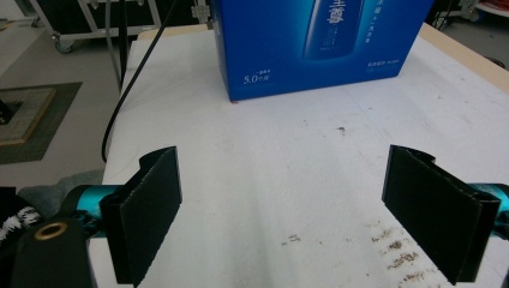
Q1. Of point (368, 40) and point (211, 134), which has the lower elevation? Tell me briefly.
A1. The one that's lower is point (211, 134).

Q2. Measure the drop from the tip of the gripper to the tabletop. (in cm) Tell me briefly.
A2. To bring its tips level with the tabletop, the hand must descend 12.4 centimeters.

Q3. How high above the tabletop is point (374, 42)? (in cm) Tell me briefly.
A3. Measured up from the tabletop, point (374, 42) is at 6.2 centimeters.

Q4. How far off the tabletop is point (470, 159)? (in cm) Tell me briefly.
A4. Measured up from the tabletop, point (470, 159) is at 0.0 centimeters.

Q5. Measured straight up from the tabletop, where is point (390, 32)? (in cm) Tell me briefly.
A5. Measured up from the tabletop, point (390, 32) is at 7.3 centimeters.

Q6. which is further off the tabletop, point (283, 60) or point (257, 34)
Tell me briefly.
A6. Of point (283, 60) and point (257, 34), point (257, 34) is higher.

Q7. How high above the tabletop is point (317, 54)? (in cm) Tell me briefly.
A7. Point (317, 54) is 5.4 centimeters above the tabletop.

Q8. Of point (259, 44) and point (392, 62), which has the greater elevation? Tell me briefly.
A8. The one that's higher is point (259, 44).

